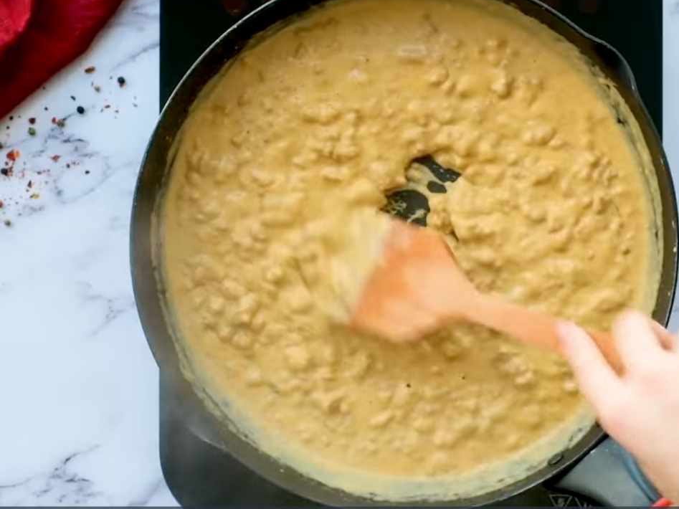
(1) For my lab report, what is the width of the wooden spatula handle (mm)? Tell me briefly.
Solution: 15 mm or so.
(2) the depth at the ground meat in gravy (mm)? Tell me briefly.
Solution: The camera is 796 mm from the ground meat in gravy.
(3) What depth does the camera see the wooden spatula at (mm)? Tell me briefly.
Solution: Maybe 748 mm.
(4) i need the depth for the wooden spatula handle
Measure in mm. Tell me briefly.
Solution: Depth: 708 mm.
